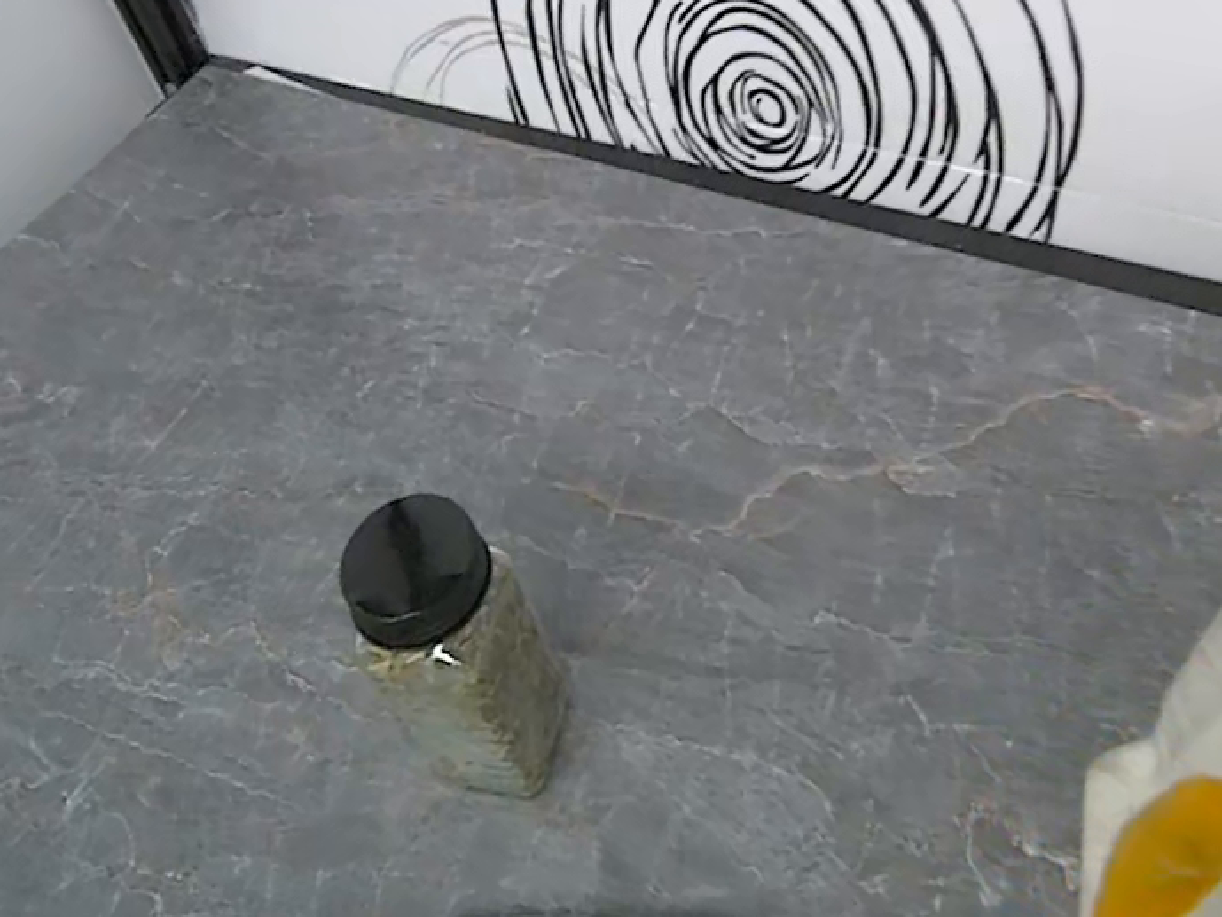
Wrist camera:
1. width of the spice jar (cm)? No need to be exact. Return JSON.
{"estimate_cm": 5}
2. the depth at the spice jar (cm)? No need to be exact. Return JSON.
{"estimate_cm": 34}
